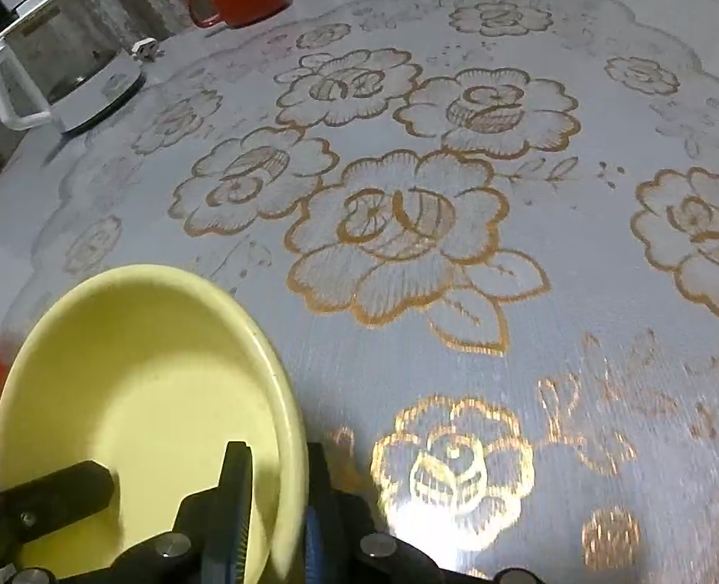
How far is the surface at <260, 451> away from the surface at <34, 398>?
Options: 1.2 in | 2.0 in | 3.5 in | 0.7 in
3.5 in
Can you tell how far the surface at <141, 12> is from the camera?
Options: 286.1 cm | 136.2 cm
136.2 cm
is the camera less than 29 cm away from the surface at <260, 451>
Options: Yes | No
Yes
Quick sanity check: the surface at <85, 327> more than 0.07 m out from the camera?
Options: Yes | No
Yes
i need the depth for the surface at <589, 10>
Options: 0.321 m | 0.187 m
0.321 m
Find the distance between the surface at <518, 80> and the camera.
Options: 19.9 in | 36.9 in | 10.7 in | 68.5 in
10.7 in
